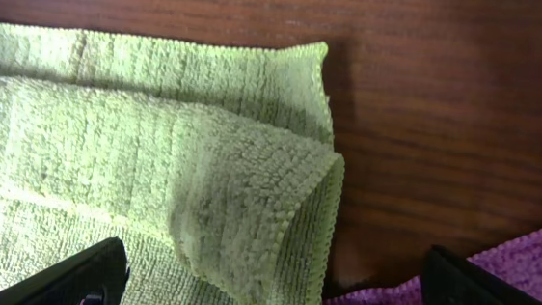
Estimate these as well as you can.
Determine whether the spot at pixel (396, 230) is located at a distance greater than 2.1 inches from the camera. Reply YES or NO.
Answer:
YES
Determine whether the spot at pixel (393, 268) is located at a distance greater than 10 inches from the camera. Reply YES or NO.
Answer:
NO
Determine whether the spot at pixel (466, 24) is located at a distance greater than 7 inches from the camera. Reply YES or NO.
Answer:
NO
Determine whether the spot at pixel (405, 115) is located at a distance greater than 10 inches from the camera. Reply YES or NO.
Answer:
NO
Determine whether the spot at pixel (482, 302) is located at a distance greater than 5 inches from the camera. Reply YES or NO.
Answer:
NO
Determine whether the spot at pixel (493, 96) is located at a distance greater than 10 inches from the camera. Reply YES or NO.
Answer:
NO
